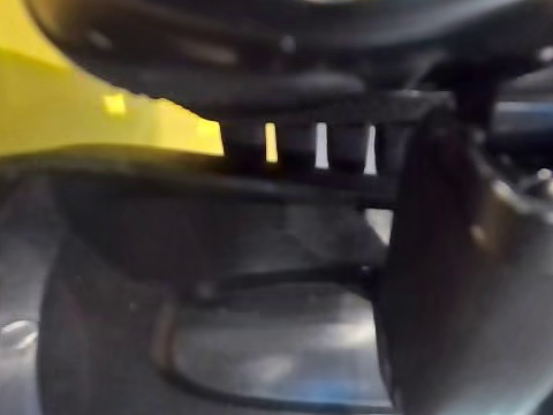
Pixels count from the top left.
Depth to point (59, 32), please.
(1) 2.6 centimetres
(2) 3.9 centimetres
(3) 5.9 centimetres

(3) 5.9 centimetres

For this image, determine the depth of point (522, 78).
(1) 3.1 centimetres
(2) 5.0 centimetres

(2) 5.0 centimetres

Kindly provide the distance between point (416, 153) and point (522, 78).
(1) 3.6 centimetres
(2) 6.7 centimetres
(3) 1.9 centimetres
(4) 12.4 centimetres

(3) 1.9 centimetres

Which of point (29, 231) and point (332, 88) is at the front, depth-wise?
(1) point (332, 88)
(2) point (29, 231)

(1) point (332, 88)

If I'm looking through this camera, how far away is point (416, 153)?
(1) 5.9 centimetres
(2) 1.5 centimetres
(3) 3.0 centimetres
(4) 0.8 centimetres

(1) 5.9 centimetres

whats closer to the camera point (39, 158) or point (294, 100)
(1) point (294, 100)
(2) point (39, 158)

(1) point (294, 100)

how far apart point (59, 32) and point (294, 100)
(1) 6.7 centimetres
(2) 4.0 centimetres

(2) 4.0 centimetres

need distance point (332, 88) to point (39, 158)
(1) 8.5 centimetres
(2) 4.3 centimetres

(1) 8.5 centimetres

